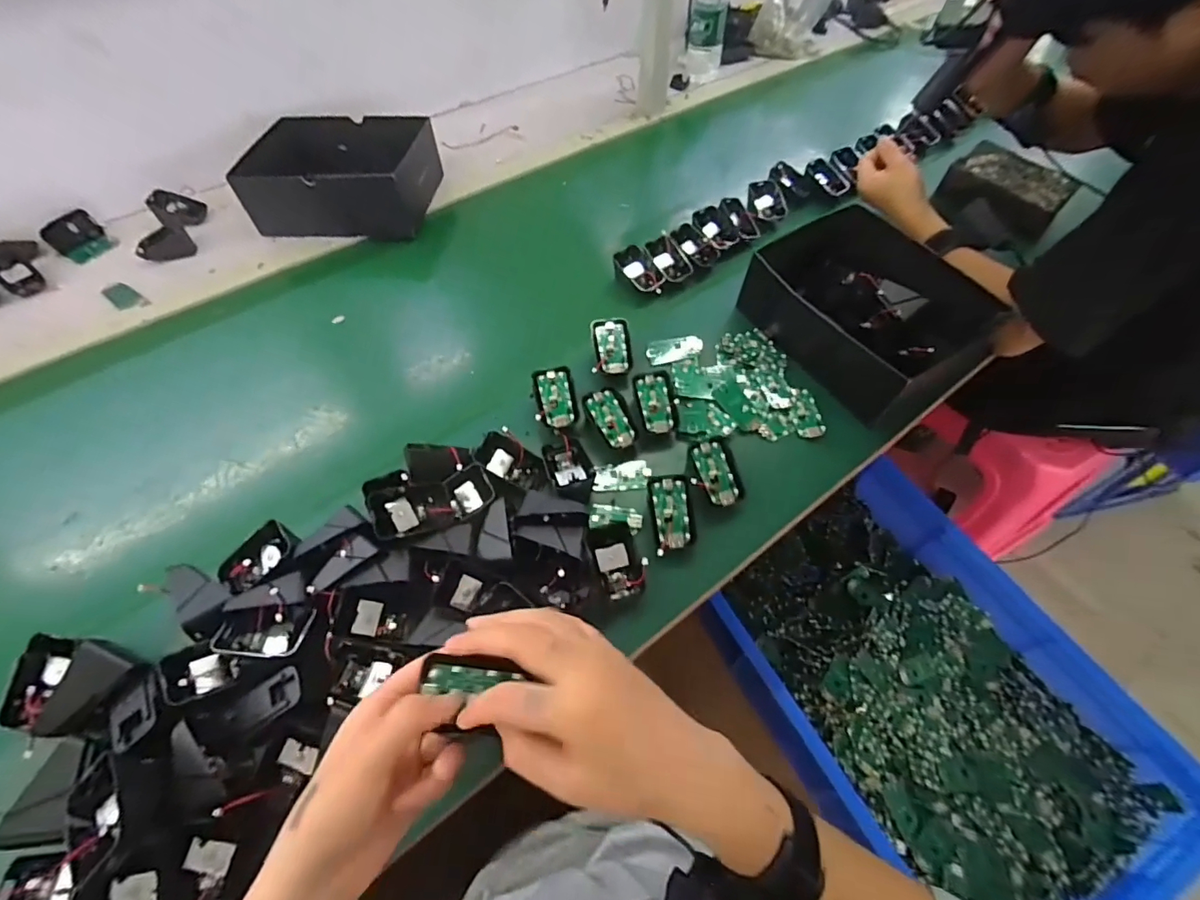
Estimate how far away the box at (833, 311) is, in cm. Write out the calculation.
Edge pixels: (789, 232), (958, 384)
Real size ≈ 26.9 cm
Size in pixels = √((958 - 789)² + (384 - 232)²) = 227 px
Focal length ≈ 520 px
Distance from the camera = focal length · real size / size in pixels = 520 · 26.9 / 227 = 61.6 cm
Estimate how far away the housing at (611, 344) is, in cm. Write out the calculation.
Edge pixels: (611, 319), (611, 376)
Real size ≈ 6.6 cm
Size in pixels = 376 - 319 = 57 px
Distance from the camera = focal length · real size / size in pixels = 520 · 6.6 / 57 = 60.2 cm
